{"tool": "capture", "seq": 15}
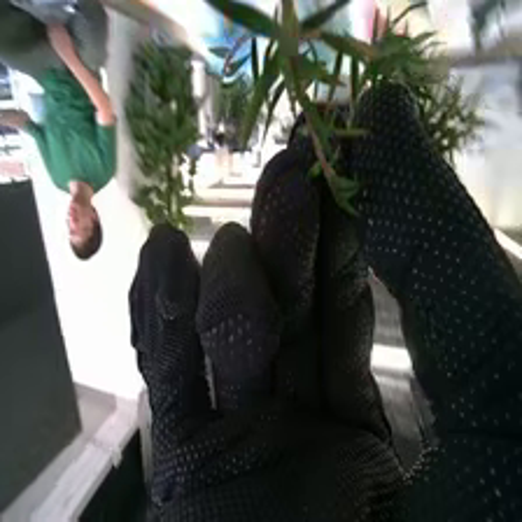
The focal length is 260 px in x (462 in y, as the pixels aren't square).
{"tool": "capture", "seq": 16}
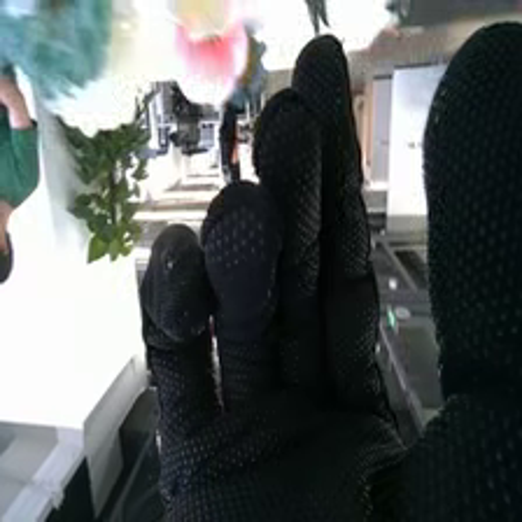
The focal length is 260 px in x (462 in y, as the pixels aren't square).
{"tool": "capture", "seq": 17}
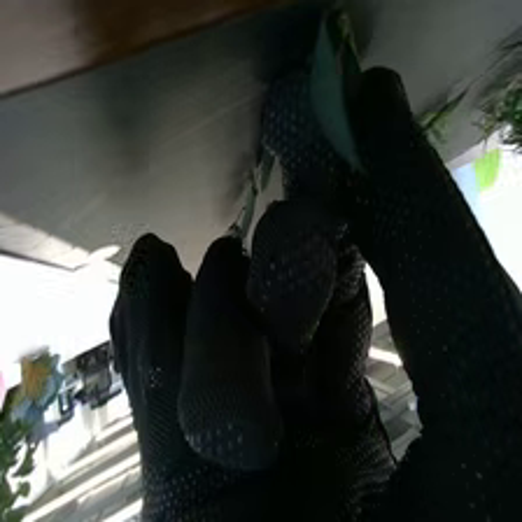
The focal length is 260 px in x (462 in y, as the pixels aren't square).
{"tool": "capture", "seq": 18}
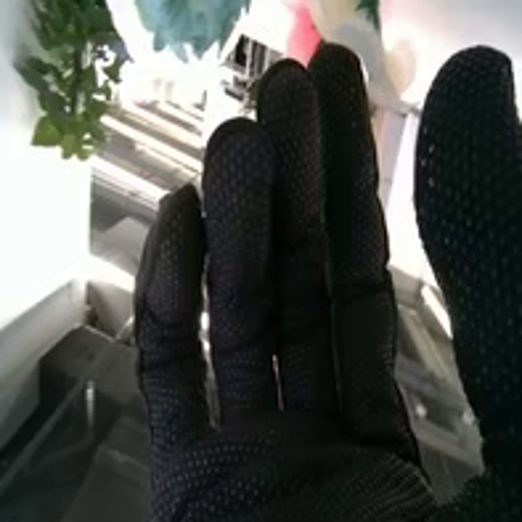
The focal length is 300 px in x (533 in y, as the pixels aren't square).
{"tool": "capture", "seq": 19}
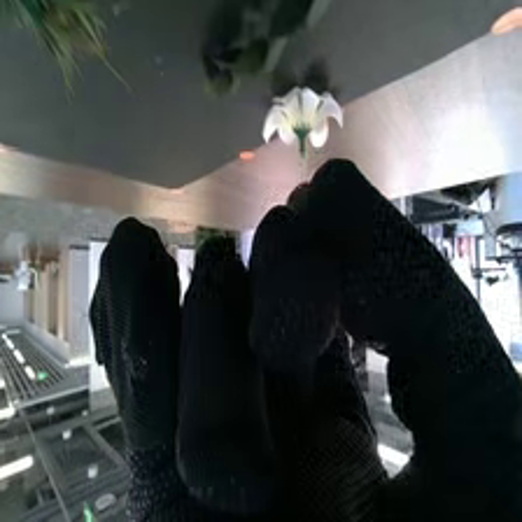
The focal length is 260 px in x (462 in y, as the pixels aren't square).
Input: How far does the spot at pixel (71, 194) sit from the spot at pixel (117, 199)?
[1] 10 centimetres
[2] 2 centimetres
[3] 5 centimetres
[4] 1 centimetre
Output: 3
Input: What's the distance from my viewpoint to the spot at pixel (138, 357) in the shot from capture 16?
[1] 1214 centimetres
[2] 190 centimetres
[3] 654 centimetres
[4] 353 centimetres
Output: 4
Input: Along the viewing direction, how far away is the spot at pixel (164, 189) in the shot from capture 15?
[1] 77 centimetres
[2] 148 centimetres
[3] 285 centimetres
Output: 3
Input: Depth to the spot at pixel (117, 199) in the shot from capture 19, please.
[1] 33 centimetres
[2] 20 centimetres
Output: 1
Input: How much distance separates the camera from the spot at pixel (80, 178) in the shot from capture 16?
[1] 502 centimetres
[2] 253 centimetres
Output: 2
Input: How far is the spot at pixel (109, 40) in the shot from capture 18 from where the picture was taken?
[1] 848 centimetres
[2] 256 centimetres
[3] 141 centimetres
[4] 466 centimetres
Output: 2
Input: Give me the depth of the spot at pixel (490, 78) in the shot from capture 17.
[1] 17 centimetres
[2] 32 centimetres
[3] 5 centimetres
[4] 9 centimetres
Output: 1
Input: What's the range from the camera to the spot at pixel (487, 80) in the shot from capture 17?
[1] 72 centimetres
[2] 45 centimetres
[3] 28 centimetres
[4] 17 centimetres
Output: 4
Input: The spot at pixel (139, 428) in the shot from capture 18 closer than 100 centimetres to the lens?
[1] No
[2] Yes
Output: 1
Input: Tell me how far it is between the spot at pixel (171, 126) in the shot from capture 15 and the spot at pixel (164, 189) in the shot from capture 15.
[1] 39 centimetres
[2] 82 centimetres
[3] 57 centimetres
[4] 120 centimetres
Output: 1
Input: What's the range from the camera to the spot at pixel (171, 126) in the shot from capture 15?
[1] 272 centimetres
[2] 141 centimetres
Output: 1
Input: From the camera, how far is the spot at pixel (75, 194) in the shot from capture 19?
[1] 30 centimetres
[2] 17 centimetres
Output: 1
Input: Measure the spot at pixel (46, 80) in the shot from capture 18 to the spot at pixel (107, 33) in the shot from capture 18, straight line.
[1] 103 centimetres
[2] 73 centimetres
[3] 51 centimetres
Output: 3
